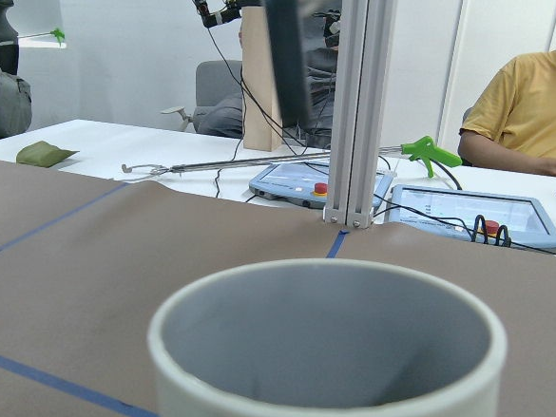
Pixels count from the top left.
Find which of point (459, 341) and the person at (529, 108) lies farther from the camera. person at (529, 108)
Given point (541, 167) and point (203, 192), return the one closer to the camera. point (203, 192)
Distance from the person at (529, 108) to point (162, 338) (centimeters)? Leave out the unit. 151.5
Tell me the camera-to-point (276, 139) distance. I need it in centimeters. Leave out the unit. 132.1
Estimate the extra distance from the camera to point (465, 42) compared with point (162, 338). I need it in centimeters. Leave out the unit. 205.6
